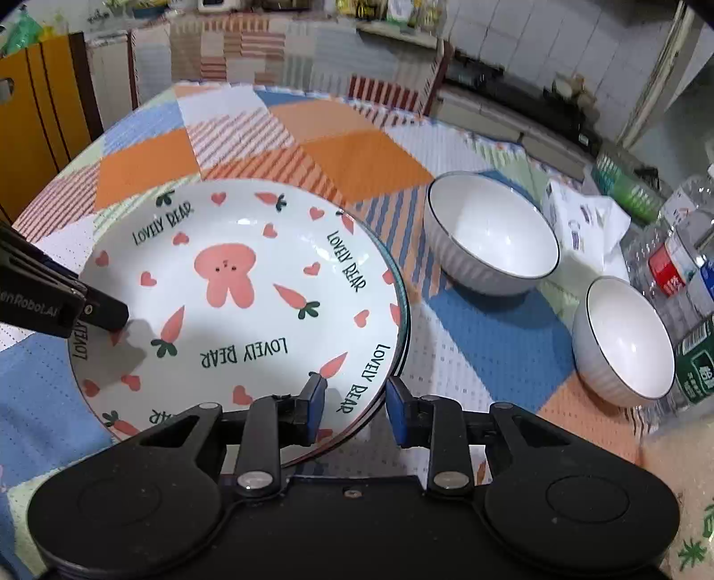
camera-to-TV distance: TV not found.
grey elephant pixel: Not found.
